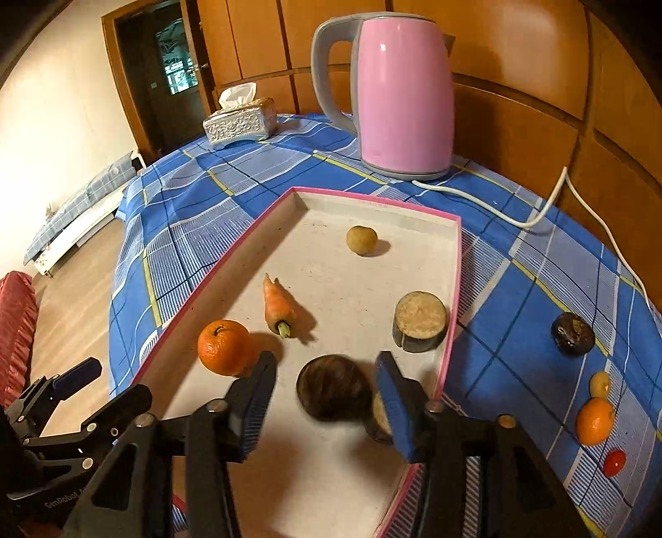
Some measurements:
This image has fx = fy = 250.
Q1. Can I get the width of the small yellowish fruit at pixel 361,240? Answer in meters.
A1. To fit around the small yellowish fruit at pixel 361,240, the fingers should spread 0.028 m.

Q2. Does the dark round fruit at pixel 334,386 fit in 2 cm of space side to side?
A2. nope

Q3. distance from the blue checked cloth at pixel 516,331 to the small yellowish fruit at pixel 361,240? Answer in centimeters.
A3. The distance from the blue checked cloth at pixel 516,331 to the small yellowish fruit at pixel 361,240 is 15.6 cm.

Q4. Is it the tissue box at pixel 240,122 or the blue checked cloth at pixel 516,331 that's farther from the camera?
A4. Checking the tissue box at pixel 240,122 against the blue checked cloth at pixel 516,331, the farther from the camera turns out to be the tissue box.

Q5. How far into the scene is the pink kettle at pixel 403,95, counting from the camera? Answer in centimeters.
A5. The camera sees the pink kettle at pixel 403,95 at a depth of 22.4 cm.

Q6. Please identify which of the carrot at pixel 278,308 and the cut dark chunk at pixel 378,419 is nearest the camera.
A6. Looking at the carrot at pixel 278,308 and the cut dark chunk at pixel 378,419, the camera sits closer to the cut dark chunk.

